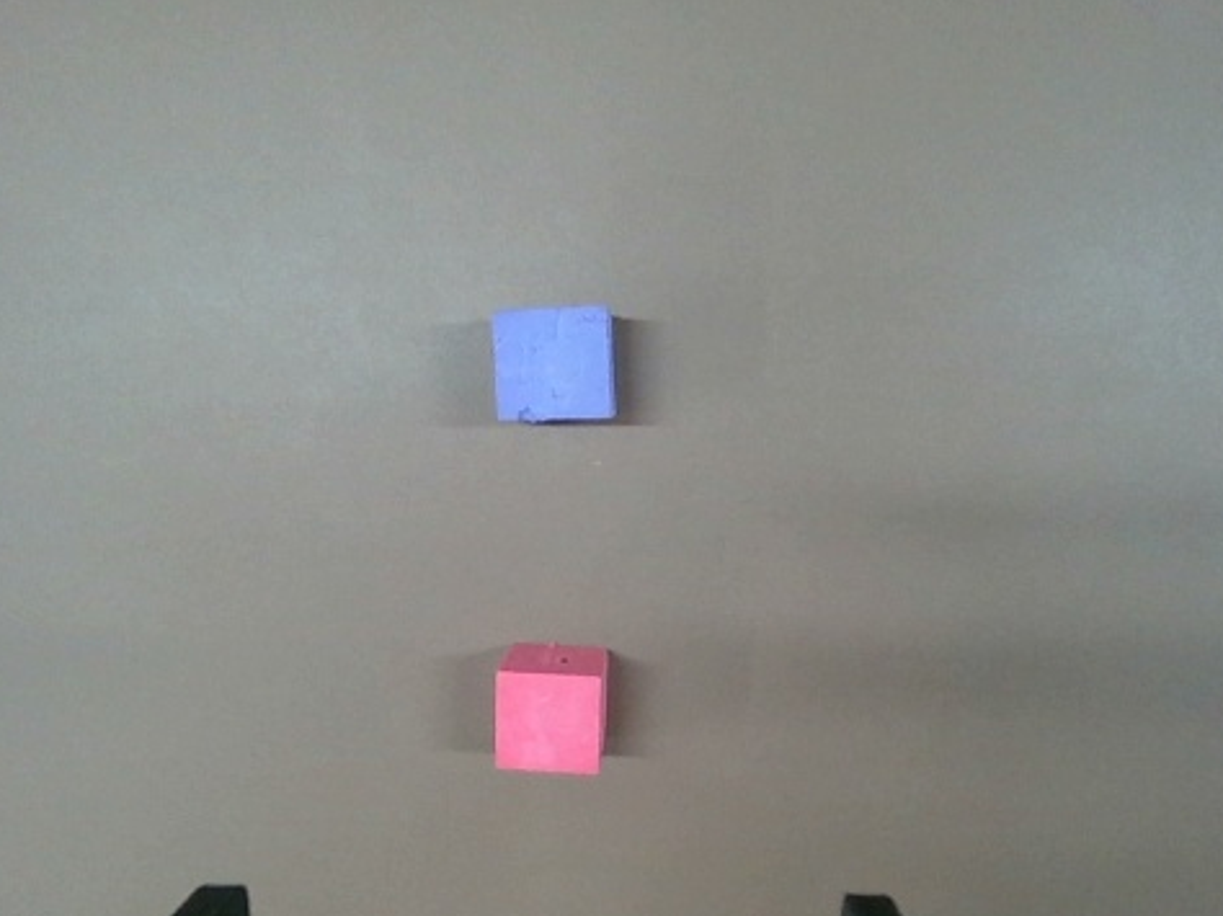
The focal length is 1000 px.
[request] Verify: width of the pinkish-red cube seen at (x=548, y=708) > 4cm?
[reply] yep
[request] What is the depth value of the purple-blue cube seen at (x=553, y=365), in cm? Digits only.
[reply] 53.2
